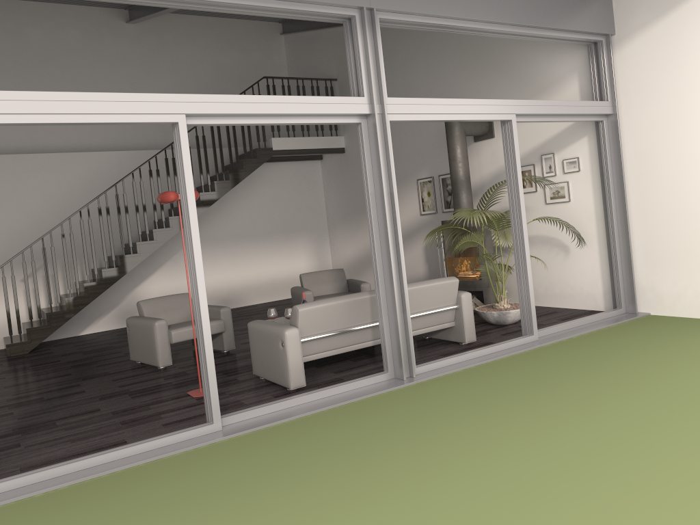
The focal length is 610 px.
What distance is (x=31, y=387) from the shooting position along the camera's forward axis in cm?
635

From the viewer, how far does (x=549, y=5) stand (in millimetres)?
6049

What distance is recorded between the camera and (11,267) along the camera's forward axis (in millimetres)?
8605

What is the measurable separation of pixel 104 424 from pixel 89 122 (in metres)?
2.39

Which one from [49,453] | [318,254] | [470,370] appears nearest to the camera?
[49,453]

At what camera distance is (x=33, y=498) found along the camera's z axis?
3.43 metres

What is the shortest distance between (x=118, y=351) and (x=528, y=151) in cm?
594

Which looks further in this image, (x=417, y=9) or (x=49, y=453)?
(x=417, y=9)

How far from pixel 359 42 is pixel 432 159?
4.68m

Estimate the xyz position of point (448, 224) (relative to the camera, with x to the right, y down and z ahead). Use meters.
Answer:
(1.16, -0.17, 7.09)

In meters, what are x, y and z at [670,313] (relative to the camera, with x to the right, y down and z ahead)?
(3.39, 0.79, 6.41)

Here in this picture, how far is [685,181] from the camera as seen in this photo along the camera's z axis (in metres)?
6.12

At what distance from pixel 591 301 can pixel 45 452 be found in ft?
19.3

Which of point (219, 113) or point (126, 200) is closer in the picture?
point (219, 113)

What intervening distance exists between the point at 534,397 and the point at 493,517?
171cm

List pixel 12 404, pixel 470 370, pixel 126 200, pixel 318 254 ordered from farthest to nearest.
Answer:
pixel 318 254, pixel 126 200, pixel 12 404, pixel 470 370

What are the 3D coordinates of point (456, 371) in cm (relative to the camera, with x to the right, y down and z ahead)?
(90, 112, 513)

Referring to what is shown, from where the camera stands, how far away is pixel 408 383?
4.87 metres

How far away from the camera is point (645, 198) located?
6.50 meters

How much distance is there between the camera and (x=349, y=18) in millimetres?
5022

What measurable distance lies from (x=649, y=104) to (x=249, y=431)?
17.0 ft

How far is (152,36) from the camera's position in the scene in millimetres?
11710

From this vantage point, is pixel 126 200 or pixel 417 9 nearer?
pixel 417 9
